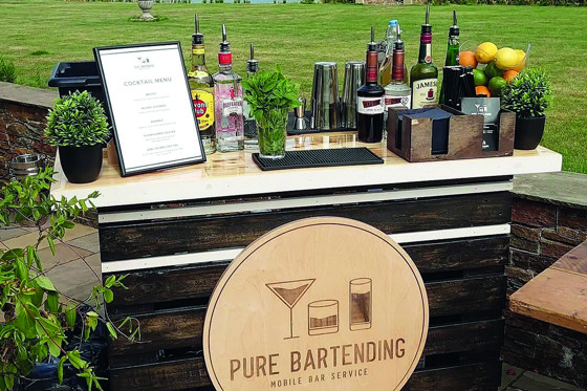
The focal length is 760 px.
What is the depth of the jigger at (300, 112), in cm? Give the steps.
Edges: (300, 97), (301, 131)
Real span ≈ 12.0 cm
Apparent span = √((301 - 300)² + (131 - 97)²) = 34 px
Depth = focal length × real span / apparent span = 760 × 12.0 / 34 = 268.2 cm
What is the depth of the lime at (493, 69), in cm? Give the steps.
Edges: (488, 63), (501, 76)
Real span ≈ 6.6 cm
Apparent span = √((501 - 488)² + (76 - 63)²) = 18 px
Depth = focal length × real span / apparent span = 760 × 6.6 / 18 = 278.7 cm
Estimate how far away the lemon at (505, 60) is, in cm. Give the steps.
Edges: (494, 58), (520, 58)
Real span ≈ 9.1 cm
Apparent span = 520 - 494 = 26 px
Depth = focal length × real span / apparent span = 760 × 9.1 / 26 = 266.0 cm
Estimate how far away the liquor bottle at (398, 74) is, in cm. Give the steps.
Edges: (397, 38), (400, 106)
Real span ≈ 23.3 cm
Apparent span = √((400 - 397)² + (106 - 38)²) = 68 px
Depth = focal length × real span / apparent span = 760 × 23.3 / 68 = 260.4 cm
